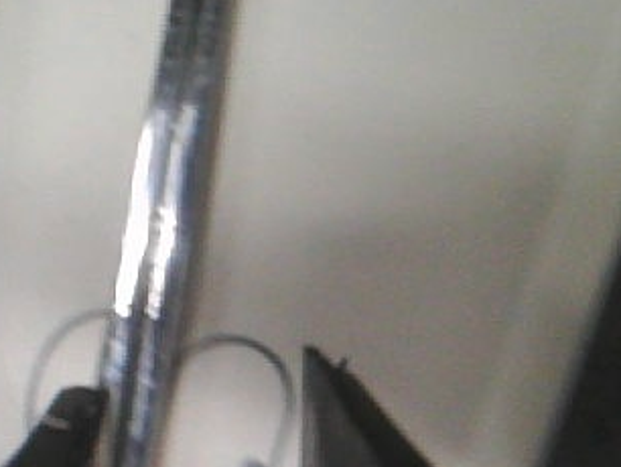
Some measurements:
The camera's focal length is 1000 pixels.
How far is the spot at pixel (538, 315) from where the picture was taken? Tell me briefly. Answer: The spot at pixel (538, 315) appears at a camera distance of 172 mm.
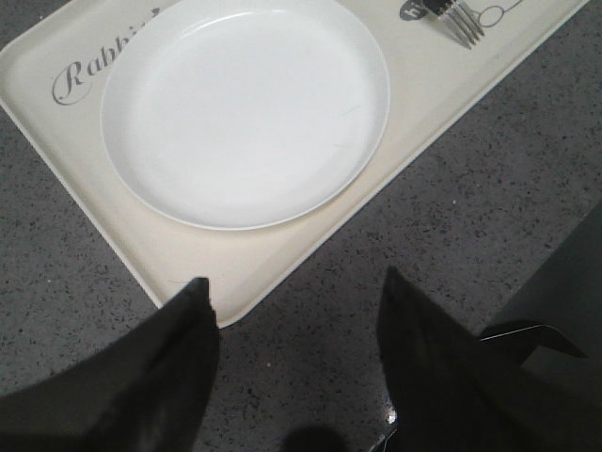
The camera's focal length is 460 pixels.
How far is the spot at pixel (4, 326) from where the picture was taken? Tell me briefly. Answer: The spot at pixel (4, 326) appears at a camera distance of 273 mm.
